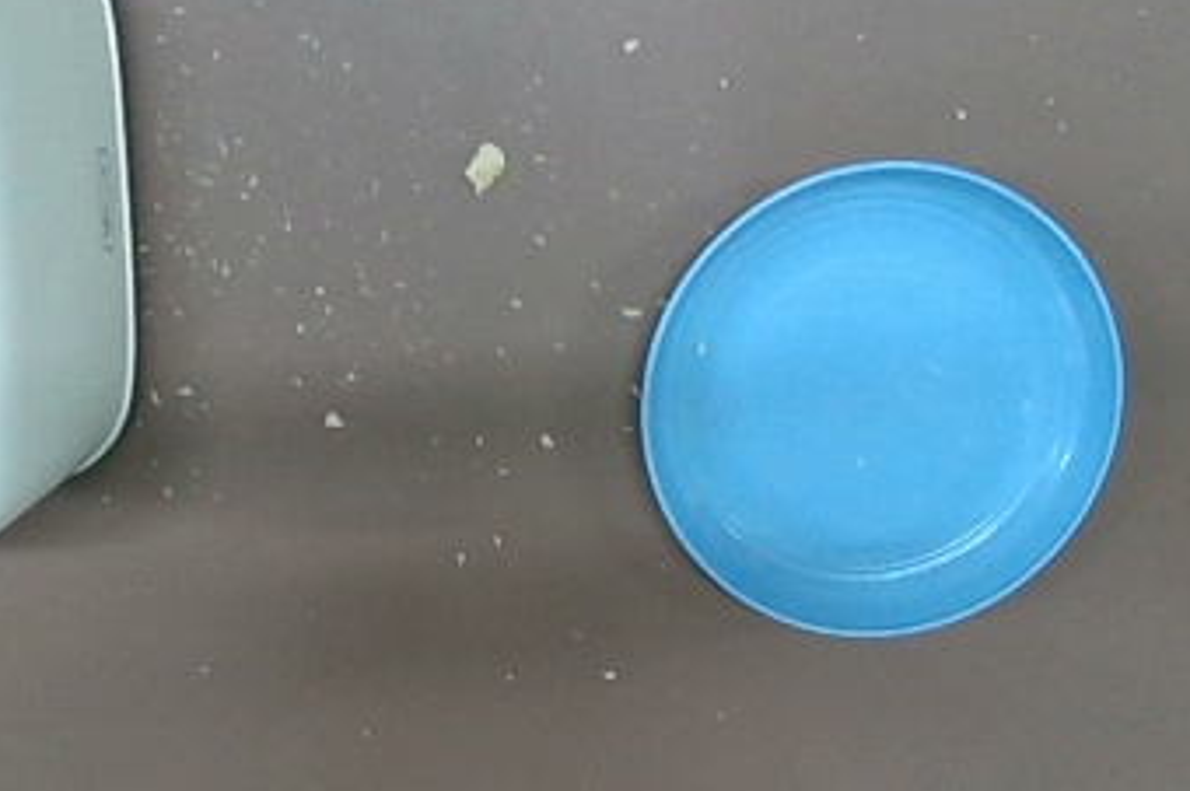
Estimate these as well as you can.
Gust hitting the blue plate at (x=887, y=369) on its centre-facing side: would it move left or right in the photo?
right

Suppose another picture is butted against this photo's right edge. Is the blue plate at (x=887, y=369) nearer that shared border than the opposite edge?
yes

